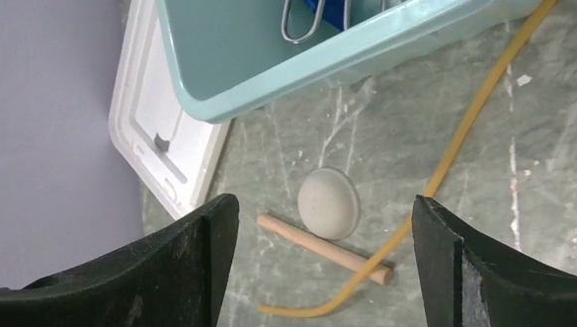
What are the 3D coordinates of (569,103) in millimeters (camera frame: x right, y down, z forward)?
(171, -37, 241)

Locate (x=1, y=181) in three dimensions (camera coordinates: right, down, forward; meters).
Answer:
(-0.330, 0.020, 0.538)

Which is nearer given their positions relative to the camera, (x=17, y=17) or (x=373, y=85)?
(x=373, y=85)

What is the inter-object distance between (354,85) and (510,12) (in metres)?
0.14

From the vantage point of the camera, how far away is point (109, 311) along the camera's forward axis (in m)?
0.07

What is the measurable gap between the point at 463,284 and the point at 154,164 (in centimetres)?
52.1

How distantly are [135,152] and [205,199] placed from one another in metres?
0.14

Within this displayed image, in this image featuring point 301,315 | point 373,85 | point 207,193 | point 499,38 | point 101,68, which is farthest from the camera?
point 101,68

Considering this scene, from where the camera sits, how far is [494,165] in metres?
0.28

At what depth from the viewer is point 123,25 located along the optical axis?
2.011 feet

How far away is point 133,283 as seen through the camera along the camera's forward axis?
0.08m

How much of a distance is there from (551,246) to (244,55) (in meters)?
0.24

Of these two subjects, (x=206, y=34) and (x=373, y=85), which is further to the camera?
(x=373, y=85)

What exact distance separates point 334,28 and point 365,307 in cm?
24.1

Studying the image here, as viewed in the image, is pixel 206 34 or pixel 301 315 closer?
pixel 206 34

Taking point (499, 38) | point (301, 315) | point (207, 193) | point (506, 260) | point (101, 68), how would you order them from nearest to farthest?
point (506, 260) → point (499, 38) → point (301, 315) → point (207, 193) → point (101, 68)

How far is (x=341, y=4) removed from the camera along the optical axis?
1.031 feet

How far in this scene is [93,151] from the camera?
23.99 inches

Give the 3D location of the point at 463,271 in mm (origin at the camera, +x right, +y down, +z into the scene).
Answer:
(36, 22, 85)

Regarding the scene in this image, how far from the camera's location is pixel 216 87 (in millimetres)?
275

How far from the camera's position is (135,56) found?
1.885 feet

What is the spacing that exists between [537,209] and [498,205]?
0.084 feet

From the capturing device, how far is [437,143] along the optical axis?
0.30 m
